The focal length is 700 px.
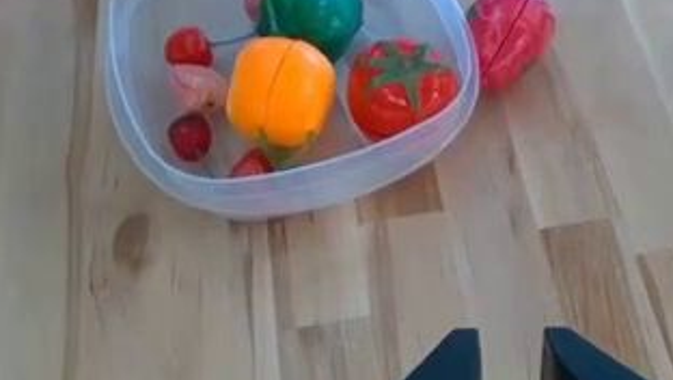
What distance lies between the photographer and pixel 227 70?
41.5 cm

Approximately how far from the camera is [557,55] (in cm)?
40.6

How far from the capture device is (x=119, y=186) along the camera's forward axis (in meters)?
0.385

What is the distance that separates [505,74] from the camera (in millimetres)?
371

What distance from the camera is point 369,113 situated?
0.340 meters

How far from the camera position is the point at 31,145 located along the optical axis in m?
0.404

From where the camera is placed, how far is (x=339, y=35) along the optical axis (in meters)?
0.381

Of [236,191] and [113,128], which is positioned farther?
[113,128]

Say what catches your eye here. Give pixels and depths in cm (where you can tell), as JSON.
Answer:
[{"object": "clear round tupperware", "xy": [290, 59]}, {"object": "red tomato", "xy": [395, 85], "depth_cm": 33.7}]

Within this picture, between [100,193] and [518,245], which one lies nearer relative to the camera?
[518,245]

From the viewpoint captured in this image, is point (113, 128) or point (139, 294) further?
point (113, 128)

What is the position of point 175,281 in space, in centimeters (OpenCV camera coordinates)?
(-7.6, 4.5, 35.3)

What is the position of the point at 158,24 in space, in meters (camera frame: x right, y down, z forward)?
(-0.097, -0.091, 0.419)

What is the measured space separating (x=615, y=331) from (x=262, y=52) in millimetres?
215

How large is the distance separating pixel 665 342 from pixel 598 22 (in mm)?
205

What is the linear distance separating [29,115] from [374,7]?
198mm

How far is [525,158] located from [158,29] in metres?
0.217

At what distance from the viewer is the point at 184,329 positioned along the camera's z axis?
33.9cm
